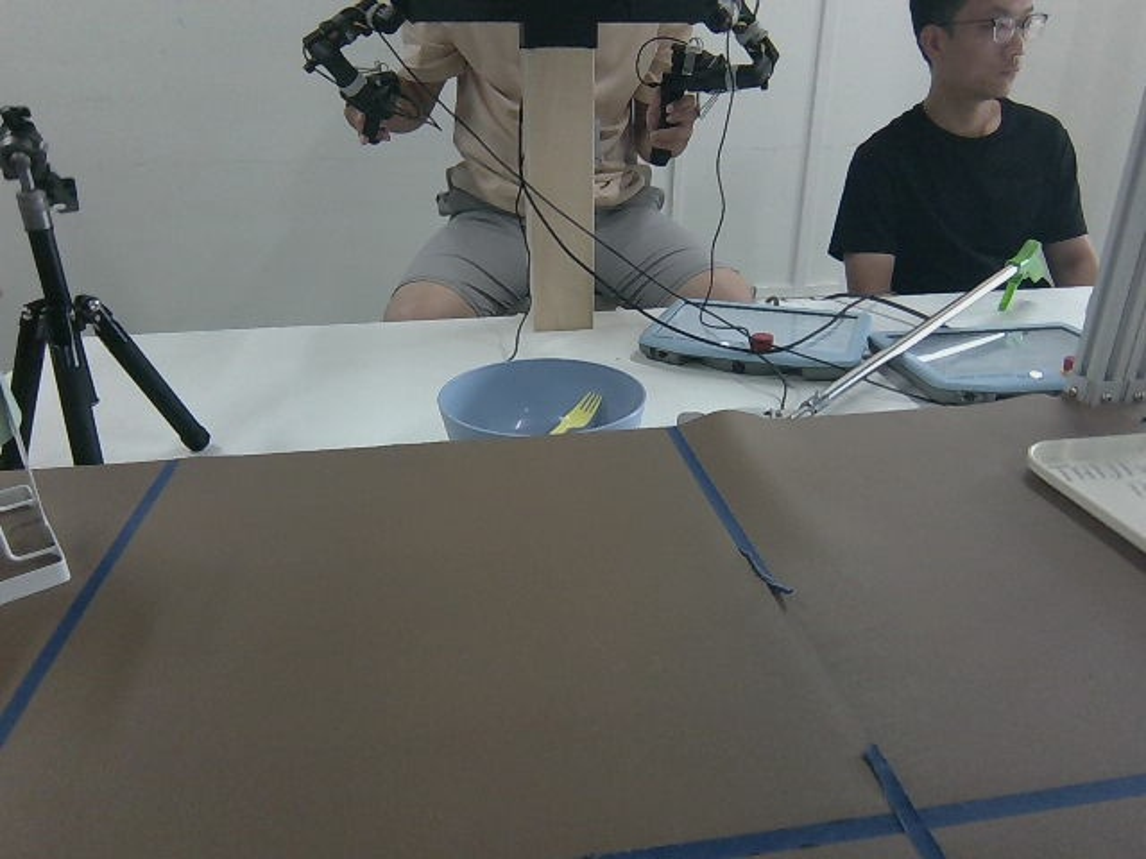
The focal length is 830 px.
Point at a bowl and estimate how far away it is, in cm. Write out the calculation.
Position in the image: (511, 398)
Endpoints: (439, 403), (643, 390)
Span in the image = √((643 − 439)² + (403 − 390)²) = 204 px
Real span ≈ 19.5 cm
Distance from the camera = focal length × real span / span in the image = 830 × 19.5 / 204 = 79.3 cm
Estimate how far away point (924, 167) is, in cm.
156.5
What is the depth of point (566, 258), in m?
1.219
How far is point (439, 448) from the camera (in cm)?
66.6
